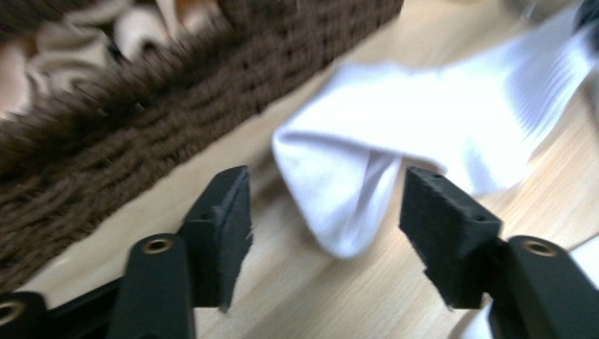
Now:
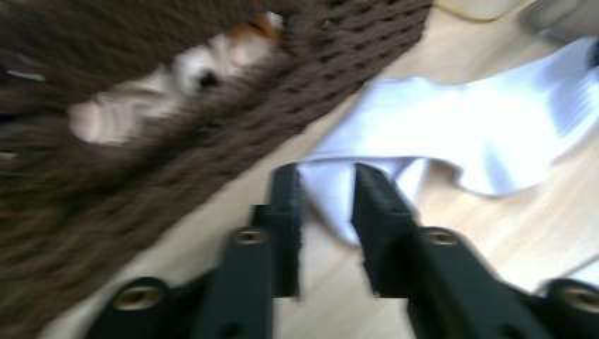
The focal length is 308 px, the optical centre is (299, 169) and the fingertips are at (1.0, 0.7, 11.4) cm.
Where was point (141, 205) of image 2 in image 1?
[63, 193]
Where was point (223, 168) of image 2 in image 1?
[167, 152]
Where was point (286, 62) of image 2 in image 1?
[228, 33]
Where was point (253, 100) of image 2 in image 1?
[195, 76]
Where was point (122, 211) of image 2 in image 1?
[40, 199]
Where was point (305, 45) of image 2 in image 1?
[251, 14]
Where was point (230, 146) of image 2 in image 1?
[174, 127]
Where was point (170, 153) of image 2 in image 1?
[92, 134]
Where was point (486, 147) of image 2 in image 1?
[467, 141]
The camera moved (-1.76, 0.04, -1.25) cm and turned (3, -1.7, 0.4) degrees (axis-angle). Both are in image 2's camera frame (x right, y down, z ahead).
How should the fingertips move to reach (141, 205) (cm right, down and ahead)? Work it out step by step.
Same point in image 1: (63, 193)
Lens distortion: small
With the camera's turn undone = (63, 193) rotated by (-3, 1.7, -0.4) degrees = (76, 210)
Parallax in x = 76 - 141 = -65 px
Pixels from centre = 76 - 299 = -223 px
Depth = (focal length * move right - pixels from centre * move ahead) / parallax = (308 * (-1.76) - (-223) * (-1.25)) / (-65) = (-542.08 - 278.75) / (-65) = -820.83 / (-65) = 12.6 cm
Right of the camera = (x - centre x) * depth / focal length = (141 - 299) * 12.6 / 308 = -6.5 cm
Down from the camera = (y - centre y) * depth / focal length = (205 - 169) * 12.6 / 308 = 1.5 cm
From the fingertips = (right, down, depth) - fingertips = (-6.5, 1.5, 12.6) - (1.0, 0.7, 11.4) = (-7.5, 0.8, 1.2) cm
Between the fingers? no
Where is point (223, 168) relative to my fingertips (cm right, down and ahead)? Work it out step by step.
Same point in image 1: (167, 152)
Lens distortion: small
With the camera's turn undone = (167, 152) rotated by (-3, 1.7, -0.4) degrees = (178, 169)
Parallax in x = 178 - 223 = -45 px
Pixels from centre = 178 - 299 = -121 px
Depth = (focal length * move right - pixels from centre * move ahead) / parallax = (308 * (-1.76) - (-121) * (-1.25)) / (-45) = (-542.08 - 151.25) / (-45) = -693.33 / (-45) = 15.4 cm
Right of the camera = (x - centre x) * depth / focal length = (223 - 299) * 15.4 / 308 = -3.8 cm
Down from the camera = (y - centre y) * depth / focal length = (168 - 169) * 15.4 / 308 = -0.1 cm
From the fingertips = (right, down, depth) - fingertips = (-3.8, -0.1, 15.4) - (1.0, 0.7, 11.4) = (-4.8, -0.8, 4.0) cm
Between the fingers? no
